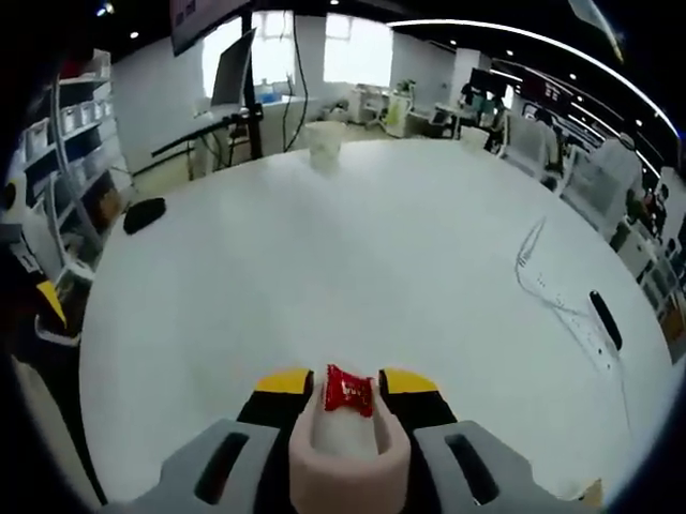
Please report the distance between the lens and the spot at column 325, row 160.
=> 15.6 inches
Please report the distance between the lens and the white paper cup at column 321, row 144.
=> 14.8 inches
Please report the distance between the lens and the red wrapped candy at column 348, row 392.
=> 5.4 inches
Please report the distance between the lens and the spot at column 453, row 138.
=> 117.2 inches
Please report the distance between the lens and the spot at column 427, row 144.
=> 23.9 inches
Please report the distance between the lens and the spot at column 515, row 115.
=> 42.9 inches
